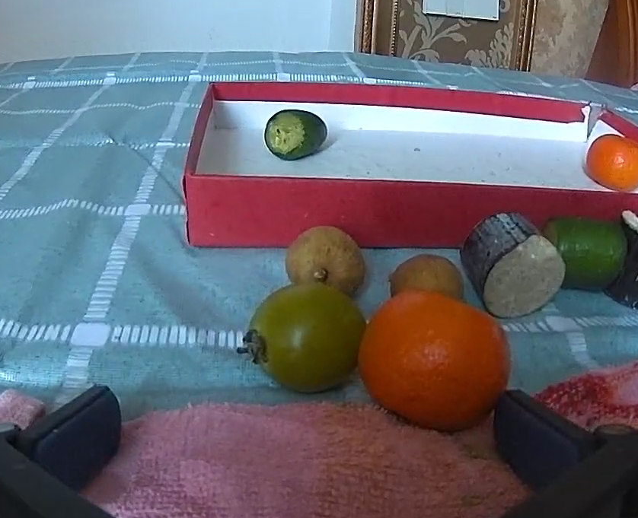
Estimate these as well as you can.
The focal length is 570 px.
Q: Depth estimate for the small orange located at (x=617, y=161), please. Use mm.
A: Approximately 337 mm.
Q: Check whether the distance from the camera to the small green fruit located at (x=295, y=133) exceeds 200 mm.
A: Yes.
Q: If I drew a straight line from the red tray located at (x=400, y=214) to the small orange located at (x=617, y=161), how long would it be (mm)?
A: Approximately 190 mm.
Q: I'd like to know how much farther the green-brown fruit located at (x=306, y=338) is than the pink towel located at (x=323, y=478) from where the camera is. Use mm.
A: Approximately 36 mm.
